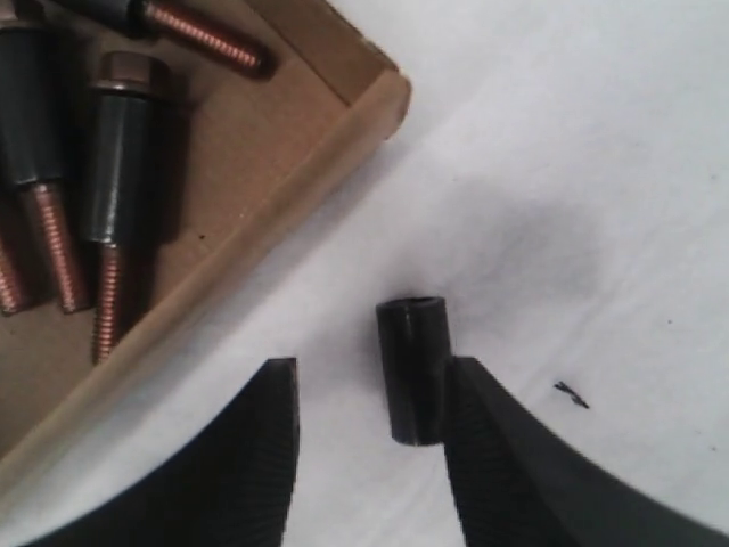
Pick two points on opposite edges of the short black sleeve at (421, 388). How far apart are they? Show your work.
Real span ≈ 3.6 cm
Opposite edges: (411, 298), (428, 445)
Span in pixels = sqrt((428 - 411)^2 + (445 - 298)^2) = 148 px
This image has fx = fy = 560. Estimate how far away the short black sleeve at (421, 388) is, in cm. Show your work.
Distance = focal length * real span / span in pixels = 560 * 3.6 / 148 = 13.6 cm
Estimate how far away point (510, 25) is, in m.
0.147
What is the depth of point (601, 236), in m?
0.151
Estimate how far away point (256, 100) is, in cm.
14.3
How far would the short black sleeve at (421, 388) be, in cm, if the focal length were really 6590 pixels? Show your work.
Distance = focal length * real span / span in pixels = 6590 * 3.6 / 148 = 160.3 cm
